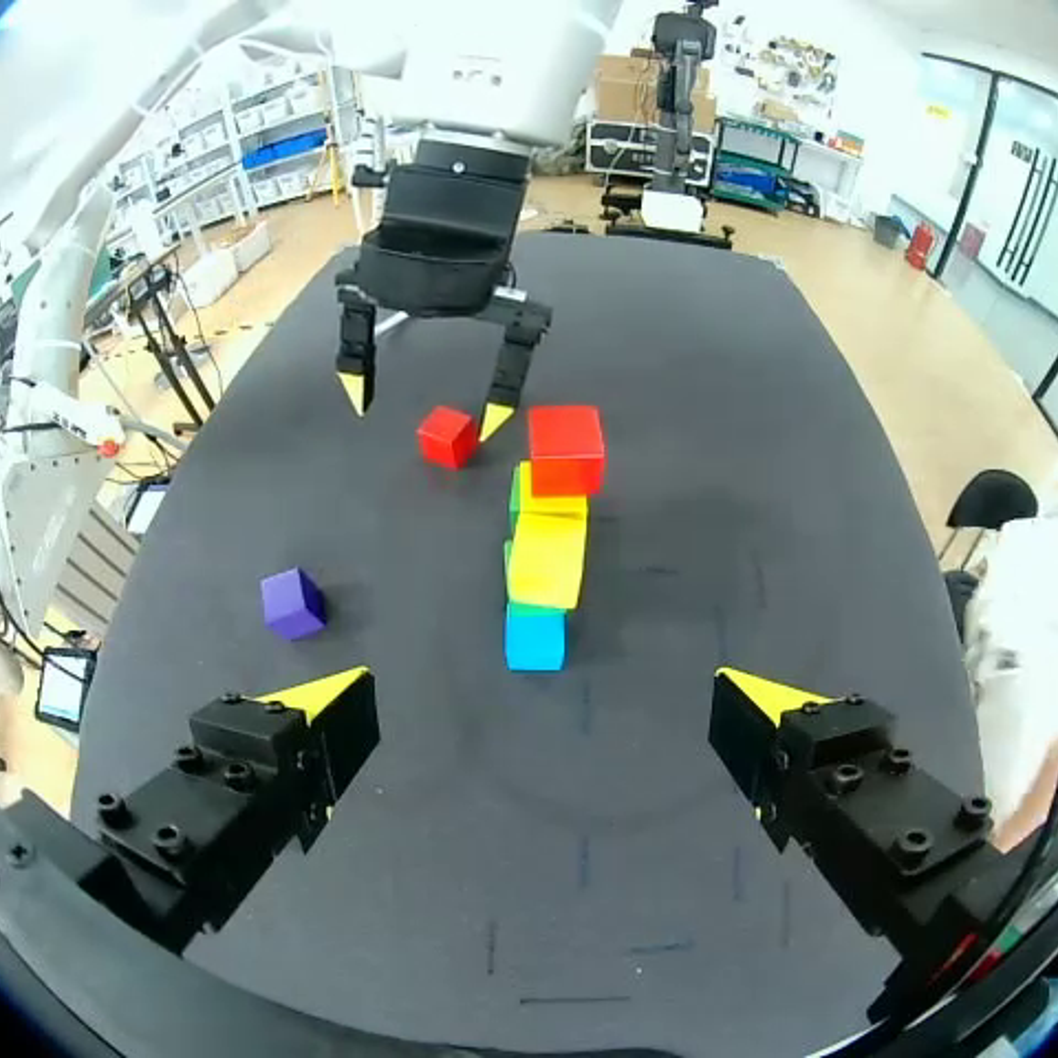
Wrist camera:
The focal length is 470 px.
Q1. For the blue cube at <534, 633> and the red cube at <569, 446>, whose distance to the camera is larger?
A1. The blue cube

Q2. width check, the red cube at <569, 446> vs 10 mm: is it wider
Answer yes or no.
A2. Yes

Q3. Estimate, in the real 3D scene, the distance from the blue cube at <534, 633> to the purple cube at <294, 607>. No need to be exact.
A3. 140 mm

